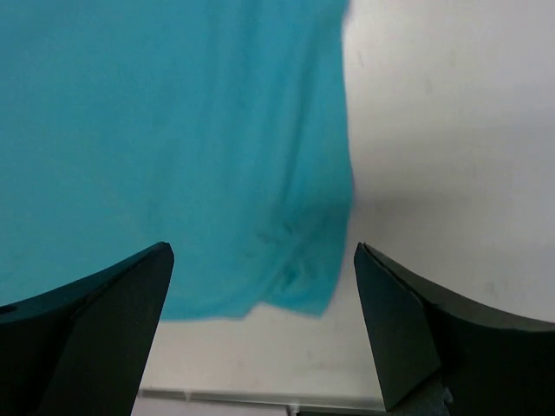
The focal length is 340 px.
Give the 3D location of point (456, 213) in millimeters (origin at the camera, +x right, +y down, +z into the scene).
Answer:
(142, 0, 267)

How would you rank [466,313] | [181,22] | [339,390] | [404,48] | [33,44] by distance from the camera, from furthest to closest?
[339,390] → [33,44] → [181,22] → [404,48] → [466,313]

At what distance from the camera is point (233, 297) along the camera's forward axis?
0.336 metres

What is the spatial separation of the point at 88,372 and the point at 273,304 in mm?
258

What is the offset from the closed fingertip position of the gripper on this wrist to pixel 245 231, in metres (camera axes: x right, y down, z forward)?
(-0.022, 0.000, 0.158)

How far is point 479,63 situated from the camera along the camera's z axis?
0.229 m

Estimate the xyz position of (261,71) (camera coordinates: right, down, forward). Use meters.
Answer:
(-0.012, -0.107, 0.256)

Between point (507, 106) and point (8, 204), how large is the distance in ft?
1.523

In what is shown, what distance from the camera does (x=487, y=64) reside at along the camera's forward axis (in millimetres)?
228

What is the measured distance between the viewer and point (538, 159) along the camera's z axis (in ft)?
0.795

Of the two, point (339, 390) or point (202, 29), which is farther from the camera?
point (339, 390)

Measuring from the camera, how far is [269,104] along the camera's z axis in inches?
10.40

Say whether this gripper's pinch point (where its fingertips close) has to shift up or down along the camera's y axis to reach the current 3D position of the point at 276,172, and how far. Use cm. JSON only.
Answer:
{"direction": "up", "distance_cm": 5.0}

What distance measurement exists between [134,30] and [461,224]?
0.987 ft

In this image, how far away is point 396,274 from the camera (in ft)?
0.345

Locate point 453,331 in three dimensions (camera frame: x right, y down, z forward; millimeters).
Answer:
(36, 24, 68)

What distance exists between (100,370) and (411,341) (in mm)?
83

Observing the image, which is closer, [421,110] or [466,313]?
[466,313]

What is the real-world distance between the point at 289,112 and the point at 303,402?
308 mm

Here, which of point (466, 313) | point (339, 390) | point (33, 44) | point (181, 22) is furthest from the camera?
point (339, 390)

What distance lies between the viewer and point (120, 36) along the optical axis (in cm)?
26.8

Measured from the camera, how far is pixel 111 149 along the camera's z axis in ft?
0.999

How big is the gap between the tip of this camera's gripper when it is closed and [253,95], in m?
0.158

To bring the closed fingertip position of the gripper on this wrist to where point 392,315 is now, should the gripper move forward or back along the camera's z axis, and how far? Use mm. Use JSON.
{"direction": "back", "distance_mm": 46}

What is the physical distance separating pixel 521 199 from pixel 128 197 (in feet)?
1.087

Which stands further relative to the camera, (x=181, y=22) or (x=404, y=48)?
(x=181, y=22)

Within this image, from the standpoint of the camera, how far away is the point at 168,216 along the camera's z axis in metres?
0.317
